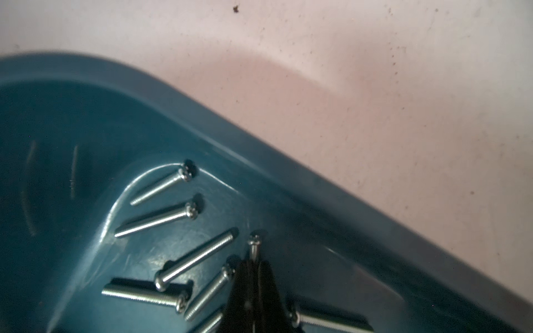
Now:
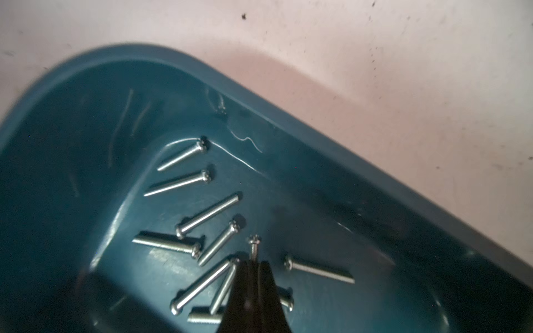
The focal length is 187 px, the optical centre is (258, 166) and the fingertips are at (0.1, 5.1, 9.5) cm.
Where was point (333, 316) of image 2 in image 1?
out of view
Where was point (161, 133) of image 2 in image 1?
[134, 159]
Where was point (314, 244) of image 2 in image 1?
[326, 290]
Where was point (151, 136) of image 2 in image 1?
[122, 163]
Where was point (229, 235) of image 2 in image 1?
[222, 283]
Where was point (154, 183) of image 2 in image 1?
[128, 218]
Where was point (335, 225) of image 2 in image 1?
[349, 267]
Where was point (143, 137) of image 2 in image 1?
[110, 165]
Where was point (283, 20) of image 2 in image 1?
[285, 14]
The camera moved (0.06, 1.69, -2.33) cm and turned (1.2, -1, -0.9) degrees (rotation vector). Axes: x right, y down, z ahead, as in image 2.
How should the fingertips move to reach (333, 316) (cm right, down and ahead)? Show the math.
In image 1: out of view, so can't triangulate
Estimated depth ≈ 11.8 cm
Right of the camera ≈ 4.8 cm
Down from the camera ≈ 8.9 cm
From the fingertips = (right, down, depth) − fingertips = (4.8, 8.9, 11.8) − (0.1, 5.1, 9.5) = (4.7, 3.8, 2.3) cm
Between the fingers? no
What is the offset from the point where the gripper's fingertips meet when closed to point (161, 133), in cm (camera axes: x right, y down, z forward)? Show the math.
In image 1: (134, 159)
Lens distortion: small
With the camera's turn undone = (134, 159) rotated by (-1.2, 1, 0.9) degrees = (139, 161)
Disparity in y = 161 − 133 = 28 px
Pixels from centre = 161 − 166 = -5 px
Depth = (focal length × move down − pixels from centre × move ahead) ÷ disparity = (187 × 1.69 − (-5) × (-2.33)) ÷ 28 = (316.03 − 11.65) ÷ 28 = 304.38 ÷ 28 = 10.9 cm
Right of the camera = (x − centre x) × depth ÷ focal length = (161 − 258) × 10.9 ÷ 187 = -5.7 cm
Down from the camera = (y − centre y) × depth ÷ focal length = (133 − 166) × 10.9 ÷ 187 = -1.9 cm
From the fingertips = (right, down, depth) − fingertips = (-5.7, -1.9, 10.9) − (0.1, 5.1, 9.5) = (-5.8, -7.0, 1.4) cm
Between the fingers? no
